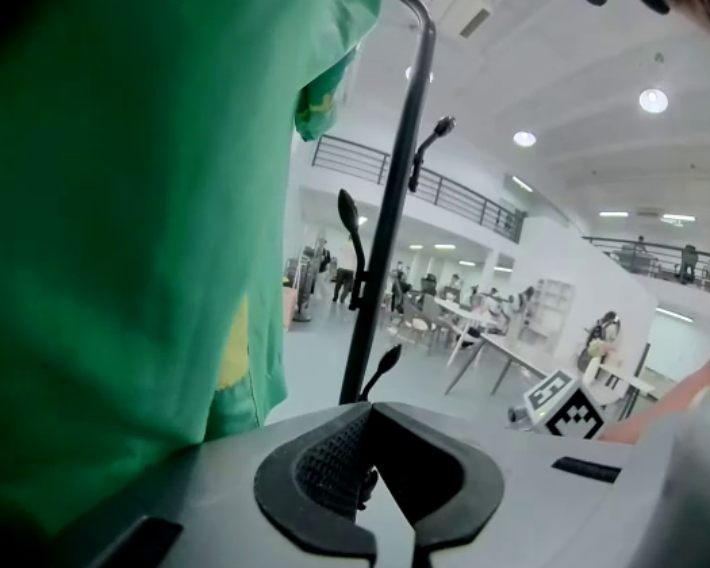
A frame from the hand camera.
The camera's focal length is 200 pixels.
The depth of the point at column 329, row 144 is 401 cm.
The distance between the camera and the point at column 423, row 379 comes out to 208 cm.
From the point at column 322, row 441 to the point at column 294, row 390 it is 175 cm.
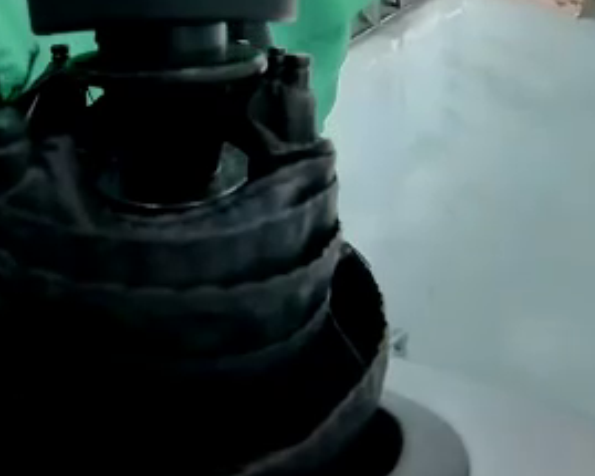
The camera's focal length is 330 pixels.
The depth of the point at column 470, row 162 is 123 cm.
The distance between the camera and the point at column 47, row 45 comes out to 12 cm.
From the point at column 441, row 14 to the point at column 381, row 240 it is 158 cm.
